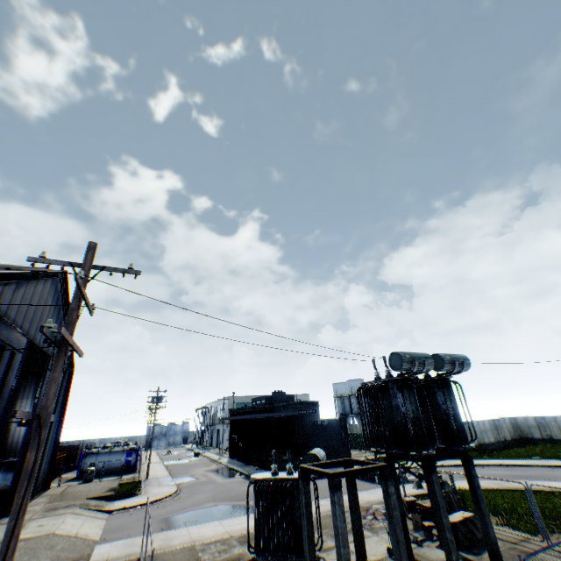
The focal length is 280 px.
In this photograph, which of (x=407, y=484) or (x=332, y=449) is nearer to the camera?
(x=407, y=484)

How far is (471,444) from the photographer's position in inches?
463

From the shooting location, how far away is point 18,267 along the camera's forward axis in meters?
18.5

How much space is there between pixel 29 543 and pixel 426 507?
65.8ft

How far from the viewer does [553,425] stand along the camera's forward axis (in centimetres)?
3794

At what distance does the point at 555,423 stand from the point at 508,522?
35.9 meters

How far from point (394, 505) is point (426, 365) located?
509 centimetres

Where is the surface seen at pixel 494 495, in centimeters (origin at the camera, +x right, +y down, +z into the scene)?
(1323, 1328, 1731)

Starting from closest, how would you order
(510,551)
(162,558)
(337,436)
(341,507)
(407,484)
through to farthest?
(341,507) < (510,551) < (162,558) < (407,484) < (337,436)

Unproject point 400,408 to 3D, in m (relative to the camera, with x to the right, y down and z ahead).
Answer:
(4.92, 5.28, 11.52)

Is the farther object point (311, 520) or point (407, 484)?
point (407, 484)

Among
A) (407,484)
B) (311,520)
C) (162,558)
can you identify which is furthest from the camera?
(407,484)

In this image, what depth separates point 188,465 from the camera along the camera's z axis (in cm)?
4212

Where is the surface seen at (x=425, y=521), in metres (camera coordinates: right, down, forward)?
(6.96, 11.54, 13.45)

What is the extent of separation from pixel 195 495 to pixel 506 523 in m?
21.9

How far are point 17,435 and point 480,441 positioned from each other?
5389cm

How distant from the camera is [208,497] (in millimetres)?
23156

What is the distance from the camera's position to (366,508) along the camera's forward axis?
17281 millimetres

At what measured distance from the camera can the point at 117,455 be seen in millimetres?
38094

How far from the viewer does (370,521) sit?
1531cm

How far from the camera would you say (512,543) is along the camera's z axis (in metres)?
11.9

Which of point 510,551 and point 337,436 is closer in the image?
point 510,551

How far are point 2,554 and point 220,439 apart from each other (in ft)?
213
